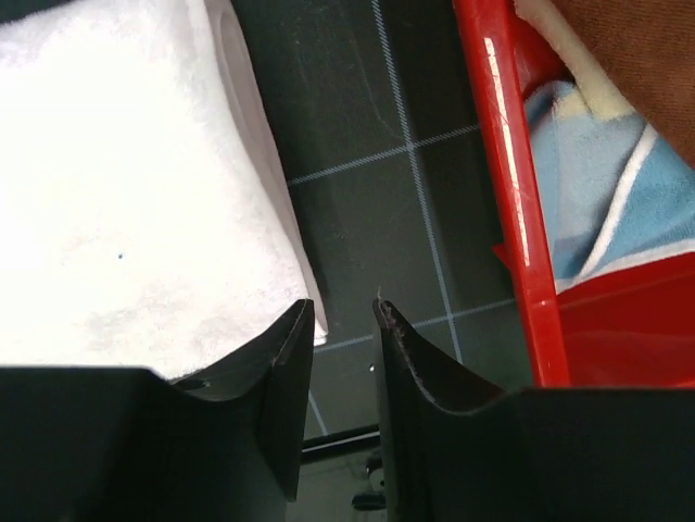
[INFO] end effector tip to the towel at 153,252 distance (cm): 13
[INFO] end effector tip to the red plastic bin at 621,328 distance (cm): 19
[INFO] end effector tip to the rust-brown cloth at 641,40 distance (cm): 15
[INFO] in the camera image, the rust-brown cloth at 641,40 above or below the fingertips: above
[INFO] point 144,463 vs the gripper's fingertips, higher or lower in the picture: lower
